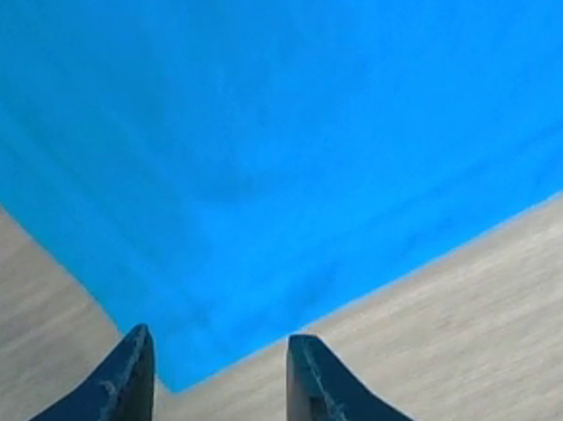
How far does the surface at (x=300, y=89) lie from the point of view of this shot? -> roughly 17 centimetres
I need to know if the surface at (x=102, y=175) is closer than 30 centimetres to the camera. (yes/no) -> yes
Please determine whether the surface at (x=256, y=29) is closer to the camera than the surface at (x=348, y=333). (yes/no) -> yes
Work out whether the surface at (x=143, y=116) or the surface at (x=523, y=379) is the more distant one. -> the surface at (x=523, y=379)
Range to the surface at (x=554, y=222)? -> roughly 19 centimetres
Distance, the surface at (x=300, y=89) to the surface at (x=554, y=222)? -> roughly 7 centimetres
